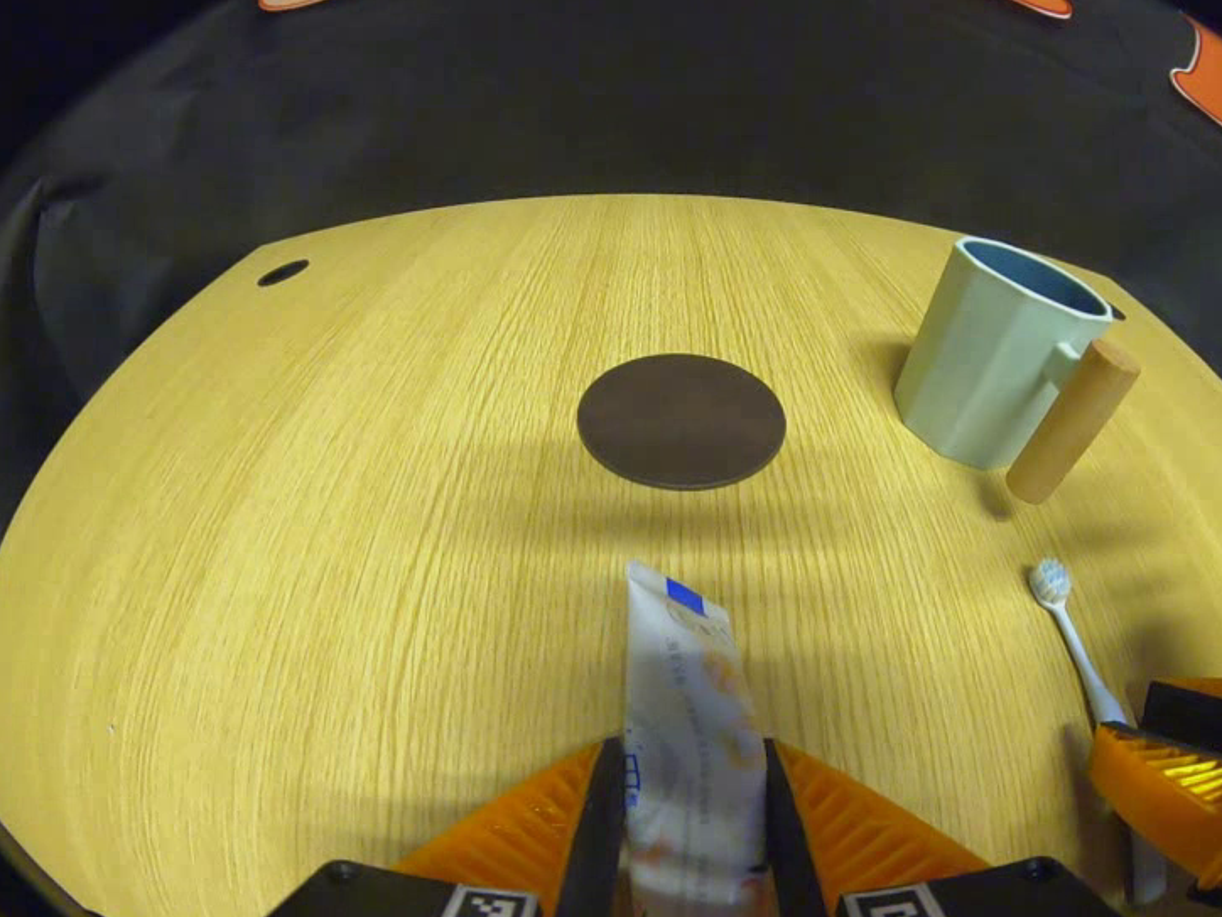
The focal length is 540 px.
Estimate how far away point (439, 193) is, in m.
0.37
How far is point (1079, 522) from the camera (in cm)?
20.2
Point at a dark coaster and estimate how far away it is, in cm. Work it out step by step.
Pixel: (681, 423)
Edge pixels: (576, 422), (785, 422)
Apparent span = 785 − 576 = 209 px
Real span ≈ 8.6 cm
Distance from the camera = focal length × real span ÷ apparent span = 540 × 8.6 ÷ 209 = 22.2 cm
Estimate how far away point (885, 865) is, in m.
0.08
